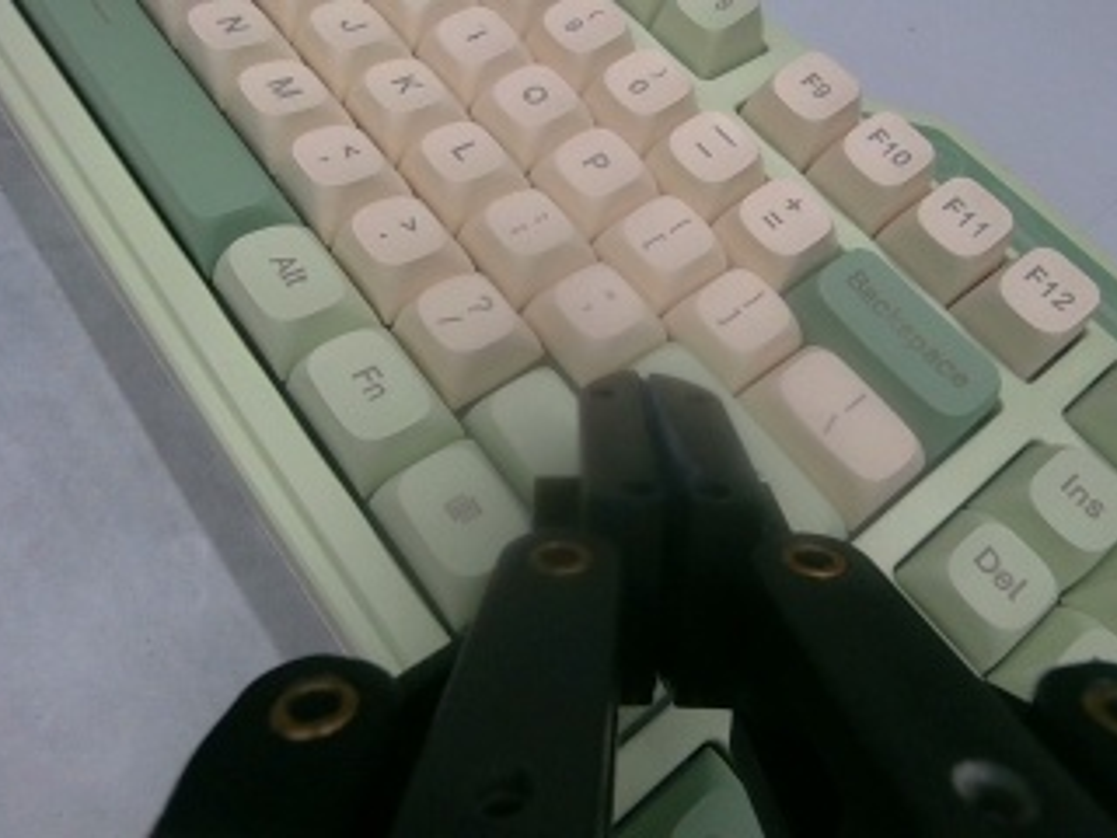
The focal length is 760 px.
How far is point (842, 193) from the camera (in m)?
0.141
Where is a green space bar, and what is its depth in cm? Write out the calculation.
Position in the image: (200, 176)
Edge pixels: (114, 142), (198, 84)
Span in the image = √((198 − 114)² + (142 − 84)²) = 102 px
True span ≈ 1.7 cm
Distance = focal length × true span ÷ span in the image = 760 × 1.7 ÷ 102 = 12.7 cm
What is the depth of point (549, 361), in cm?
12.0
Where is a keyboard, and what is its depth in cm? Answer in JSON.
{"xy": [438, 207], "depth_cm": 13.0}
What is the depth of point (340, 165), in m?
0.126
